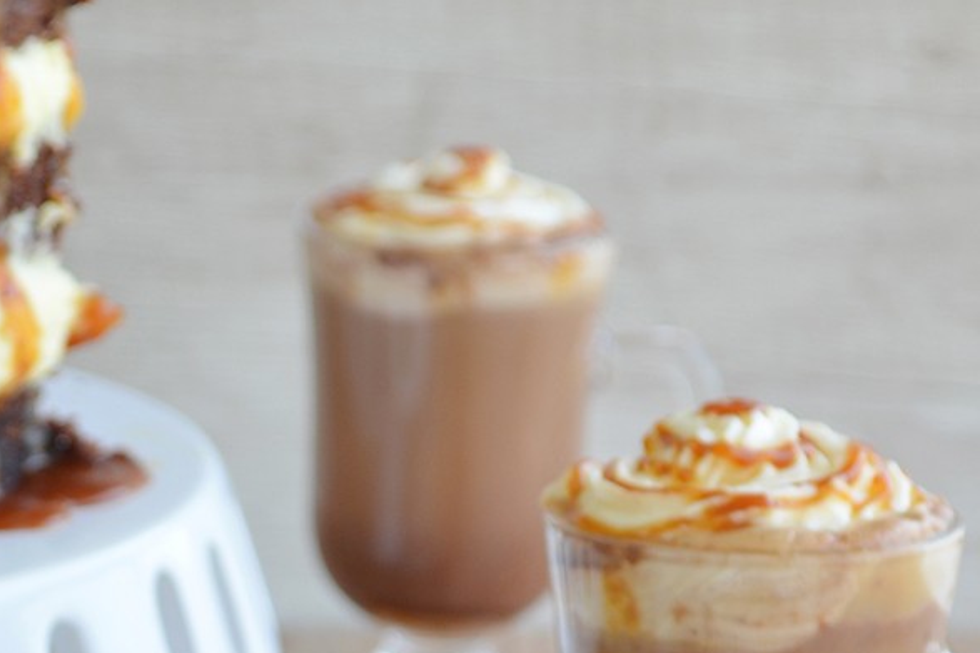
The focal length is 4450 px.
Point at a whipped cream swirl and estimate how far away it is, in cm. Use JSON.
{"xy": [737, 481], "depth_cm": 77.5}
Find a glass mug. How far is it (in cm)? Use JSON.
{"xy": [453, 491], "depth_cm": 108.7}
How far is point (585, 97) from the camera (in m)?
1.305
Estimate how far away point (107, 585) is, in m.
0.849
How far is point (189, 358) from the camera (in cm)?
135.4
